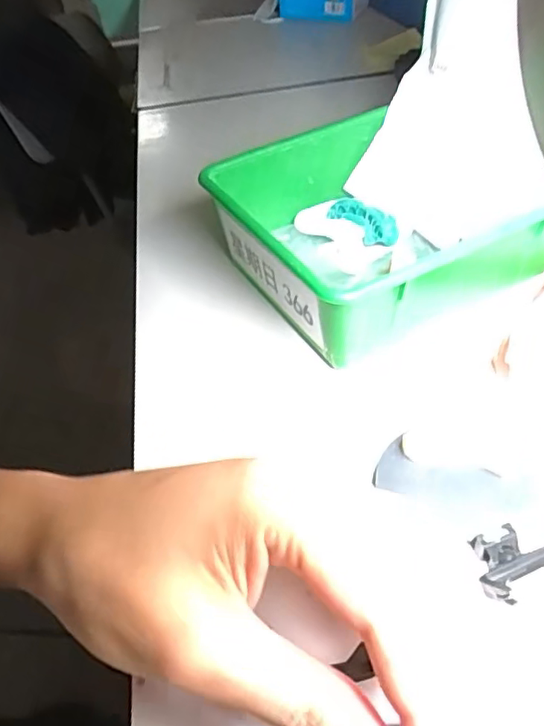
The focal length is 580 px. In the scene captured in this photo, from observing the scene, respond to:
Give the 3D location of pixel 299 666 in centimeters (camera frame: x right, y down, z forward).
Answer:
(0.7, 8.2, 15.6)

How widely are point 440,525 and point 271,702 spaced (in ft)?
0.385

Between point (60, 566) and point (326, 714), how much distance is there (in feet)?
0.275

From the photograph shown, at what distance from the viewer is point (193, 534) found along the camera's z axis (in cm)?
16.0

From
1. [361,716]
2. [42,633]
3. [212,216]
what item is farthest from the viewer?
[42,633]

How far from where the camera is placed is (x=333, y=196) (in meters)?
0.394

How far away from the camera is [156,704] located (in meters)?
0.208

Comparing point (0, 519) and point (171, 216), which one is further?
point (171, 216)

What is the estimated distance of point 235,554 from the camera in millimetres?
157

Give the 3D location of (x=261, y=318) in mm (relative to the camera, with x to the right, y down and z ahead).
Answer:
(-7, -28, 361)

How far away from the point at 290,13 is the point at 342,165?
1.373 ft

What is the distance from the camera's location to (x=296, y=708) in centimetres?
15.0

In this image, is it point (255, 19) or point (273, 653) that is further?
point (255, 19)

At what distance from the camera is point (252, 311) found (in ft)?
1.205

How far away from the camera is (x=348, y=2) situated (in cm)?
67.4

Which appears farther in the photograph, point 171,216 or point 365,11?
point 365,11

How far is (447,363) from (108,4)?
3.094ft

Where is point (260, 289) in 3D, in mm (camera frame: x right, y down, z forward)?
(-7, -46, 360)

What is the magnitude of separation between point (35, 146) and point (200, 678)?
108.5 centimetres

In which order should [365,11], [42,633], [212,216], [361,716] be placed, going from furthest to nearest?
[365,11]
[42,633]
[212,216]
[361,716]

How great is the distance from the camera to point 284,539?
15.2 centimetres

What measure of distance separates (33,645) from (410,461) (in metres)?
0.437

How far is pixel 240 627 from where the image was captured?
15.6 centimetres
